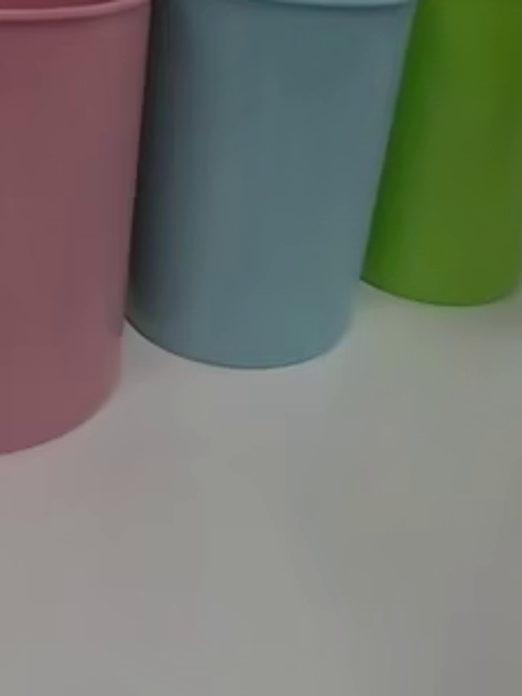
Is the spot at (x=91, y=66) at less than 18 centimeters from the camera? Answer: Nope
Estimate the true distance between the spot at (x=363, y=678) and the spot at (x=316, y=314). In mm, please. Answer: 219 millimeters
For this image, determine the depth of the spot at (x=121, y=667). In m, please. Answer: 0.375 meters
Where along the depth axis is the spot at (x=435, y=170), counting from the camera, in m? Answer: 0.565 meters
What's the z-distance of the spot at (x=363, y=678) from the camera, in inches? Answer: 14.9 inches
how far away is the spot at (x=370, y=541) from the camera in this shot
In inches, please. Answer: 17.2 inches
